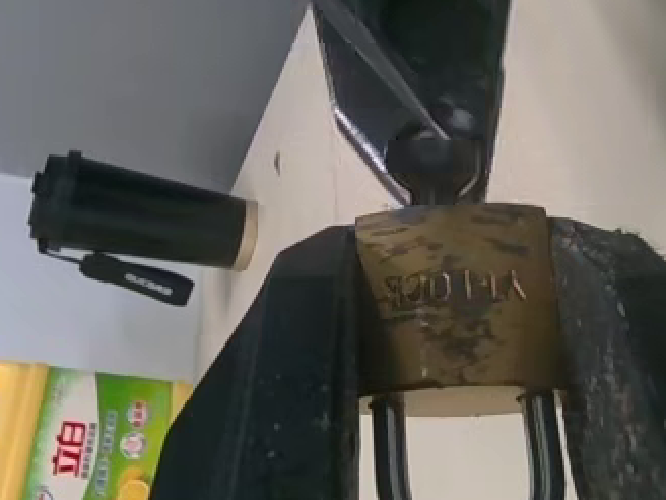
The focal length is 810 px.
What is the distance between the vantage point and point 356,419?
75 mm

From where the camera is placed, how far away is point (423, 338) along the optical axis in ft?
0.296

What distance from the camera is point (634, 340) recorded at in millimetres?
68

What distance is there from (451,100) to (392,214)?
0.063ft

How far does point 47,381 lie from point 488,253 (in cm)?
62.6

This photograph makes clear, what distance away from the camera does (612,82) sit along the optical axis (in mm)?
236

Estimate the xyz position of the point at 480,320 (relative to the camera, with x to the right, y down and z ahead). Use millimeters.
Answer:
(16, 8, 90)

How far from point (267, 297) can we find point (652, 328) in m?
0.036

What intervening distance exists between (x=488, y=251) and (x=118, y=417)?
0.610m

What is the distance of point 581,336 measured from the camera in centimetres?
8.3

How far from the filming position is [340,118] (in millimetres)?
113

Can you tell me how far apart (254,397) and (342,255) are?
0.024 metres

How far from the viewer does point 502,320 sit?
0.296 feet

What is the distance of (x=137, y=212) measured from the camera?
25.93 inches

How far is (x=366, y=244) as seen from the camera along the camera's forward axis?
0.309ft

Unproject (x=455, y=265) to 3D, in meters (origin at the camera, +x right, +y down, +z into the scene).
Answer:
(0.014, 0.002, 0.091)

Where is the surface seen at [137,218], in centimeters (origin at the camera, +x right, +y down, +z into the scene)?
(-15.7, -2.6, 65.9)
